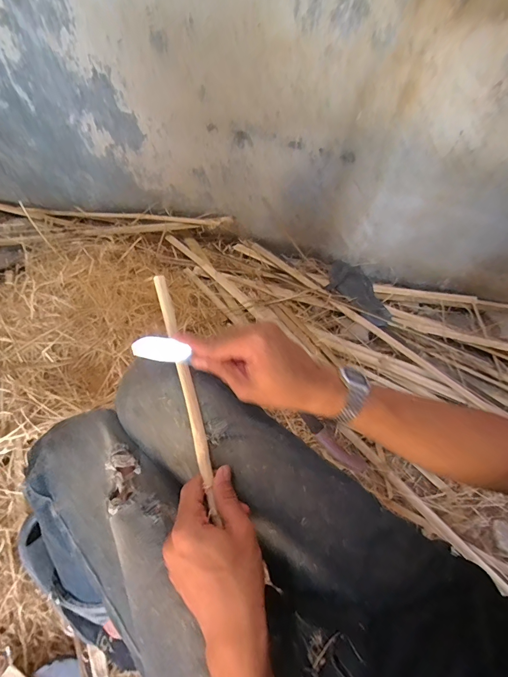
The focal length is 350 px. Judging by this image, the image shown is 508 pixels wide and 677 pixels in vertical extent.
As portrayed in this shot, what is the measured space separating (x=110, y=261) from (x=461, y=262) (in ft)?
3.397

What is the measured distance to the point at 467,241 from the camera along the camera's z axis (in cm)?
99.6

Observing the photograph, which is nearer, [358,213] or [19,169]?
[358,213]

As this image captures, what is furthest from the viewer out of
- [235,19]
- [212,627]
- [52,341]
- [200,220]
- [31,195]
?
[31,195]

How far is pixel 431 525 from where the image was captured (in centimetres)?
78.2

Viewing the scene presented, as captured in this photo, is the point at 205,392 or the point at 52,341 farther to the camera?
the point at 52,341

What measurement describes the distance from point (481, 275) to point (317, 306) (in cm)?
50.9

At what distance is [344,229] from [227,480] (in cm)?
89.2

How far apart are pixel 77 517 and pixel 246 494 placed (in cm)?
16.8

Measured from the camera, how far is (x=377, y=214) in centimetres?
99.6

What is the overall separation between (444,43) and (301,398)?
76.8 centimetres

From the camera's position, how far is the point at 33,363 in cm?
87.3

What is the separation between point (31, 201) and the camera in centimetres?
125.6

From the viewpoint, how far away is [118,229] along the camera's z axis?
1.111 metres

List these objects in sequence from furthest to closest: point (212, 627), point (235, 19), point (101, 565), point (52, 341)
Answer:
point (52, 341) → point (235, 19) → point (101, 565) → point (212, 627)

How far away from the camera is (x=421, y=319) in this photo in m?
1.055

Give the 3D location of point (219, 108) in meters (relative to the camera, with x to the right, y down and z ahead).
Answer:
(-0.085, -0.563, 0.865)

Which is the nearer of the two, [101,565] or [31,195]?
[101,565]

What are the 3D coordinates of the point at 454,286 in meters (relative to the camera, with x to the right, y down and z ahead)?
(0.633, -0.164, 1.116)

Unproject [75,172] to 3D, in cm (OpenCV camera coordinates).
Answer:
(-57.3, -53.3, 113.5)

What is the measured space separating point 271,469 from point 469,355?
2.910 ft

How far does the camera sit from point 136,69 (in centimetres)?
84.4

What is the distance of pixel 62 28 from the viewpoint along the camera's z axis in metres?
0.817
